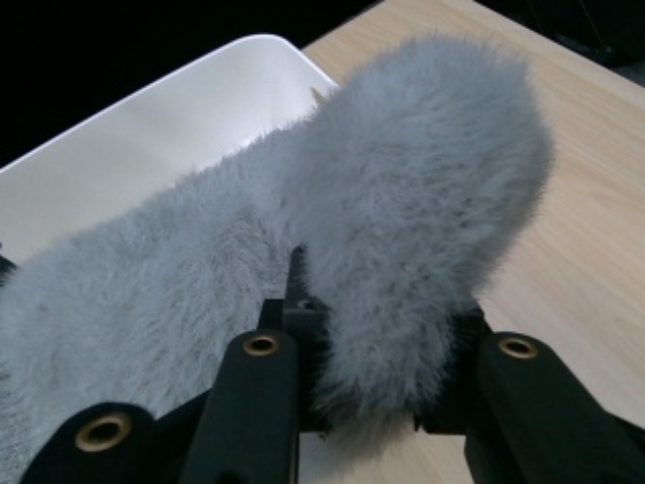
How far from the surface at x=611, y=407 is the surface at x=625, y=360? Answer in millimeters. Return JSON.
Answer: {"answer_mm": 31}
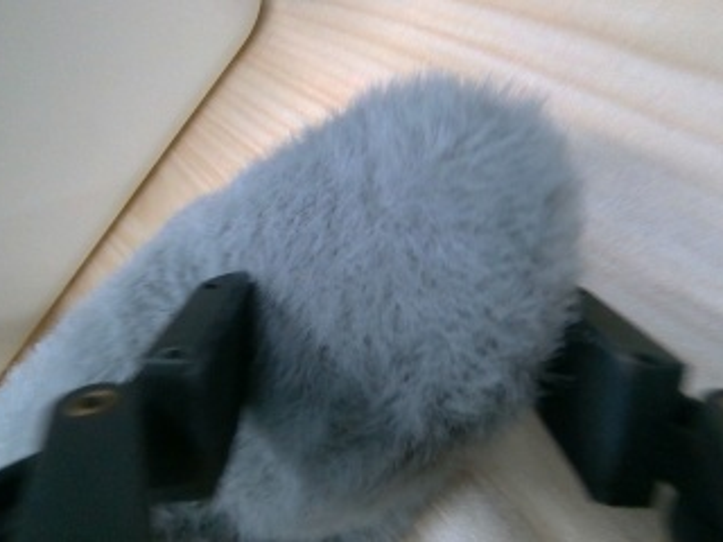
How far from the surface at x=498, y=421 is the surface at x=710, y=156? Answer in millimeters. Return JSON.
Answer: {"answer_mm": 80}
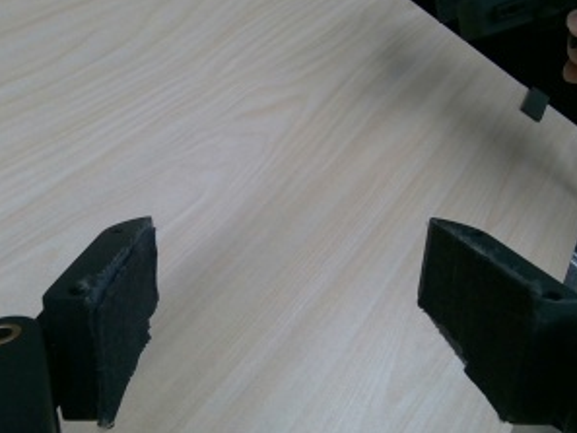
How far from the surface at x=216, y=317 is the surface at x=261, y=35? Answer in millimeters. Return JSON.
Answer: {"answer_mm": 238}
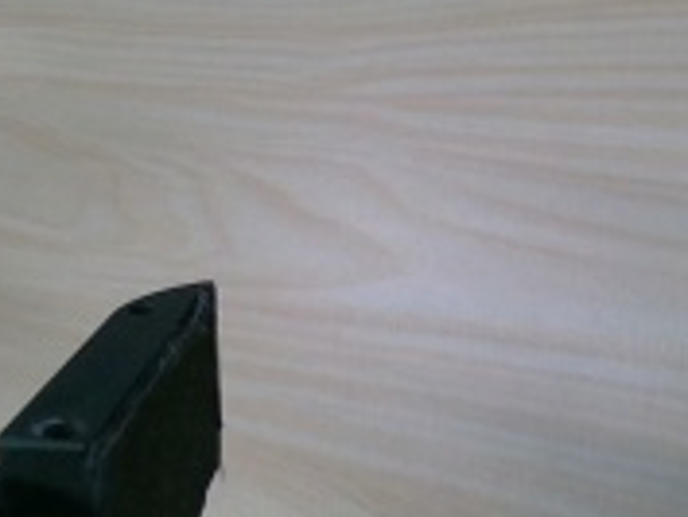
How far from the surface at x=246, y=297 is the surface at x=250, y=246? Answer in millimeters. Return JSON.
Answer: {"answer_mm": 16}
